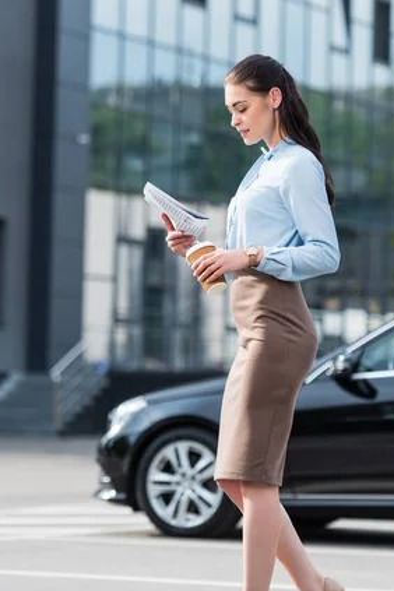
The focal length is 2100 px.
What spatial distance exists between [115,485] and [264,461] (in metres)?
6.58

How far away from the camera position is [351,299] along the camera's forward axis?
48.0 metres

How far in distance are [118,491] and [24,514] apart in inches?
93.2

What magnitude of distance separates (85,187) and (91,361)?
3142 millimetres

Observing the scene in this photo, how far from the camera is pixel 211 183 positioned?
137ft

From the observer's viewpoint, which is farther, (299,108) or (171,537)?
(171,537)

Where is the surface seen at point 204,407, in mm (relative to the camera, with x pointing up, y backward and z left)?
(-693, -13051, -48)

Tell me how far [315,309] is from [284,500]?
3336 cm

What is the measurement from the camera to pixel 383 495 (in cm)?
1243

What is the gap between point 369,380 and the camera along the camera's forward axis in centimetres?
1268

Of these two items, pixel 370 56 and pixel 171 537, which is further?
pixel 370 56

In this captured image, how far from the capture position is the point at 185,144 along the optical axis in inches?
1620

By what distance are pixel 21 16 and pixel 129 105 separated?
11.2 feet

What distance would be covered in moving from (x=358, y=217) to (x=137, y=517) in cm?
3399

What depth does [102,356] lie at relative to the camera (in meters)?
38.0

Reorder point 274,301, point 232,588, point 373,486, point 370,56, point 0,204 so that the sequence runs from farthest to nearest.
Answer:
point 370,56 → point 0,204 → point 373,486 → point 232,588 → point 274,301

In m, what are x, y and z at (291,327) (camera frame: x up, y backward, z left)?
(-0.10, -6.81, -0.31)

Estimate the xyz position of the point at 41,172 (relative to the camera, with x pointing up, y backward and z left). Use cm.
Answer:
(217, -3721, 275)

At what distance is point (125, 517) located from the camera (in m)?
15.1

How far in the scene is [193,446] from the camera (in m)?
13.1

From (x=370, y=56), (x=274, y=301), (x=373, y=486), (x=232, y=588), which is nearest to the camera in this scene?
(x=274, y=301)

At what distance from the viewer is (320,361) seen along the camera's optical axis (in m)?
12.8

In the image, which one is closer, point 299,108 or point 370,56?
point 299,108
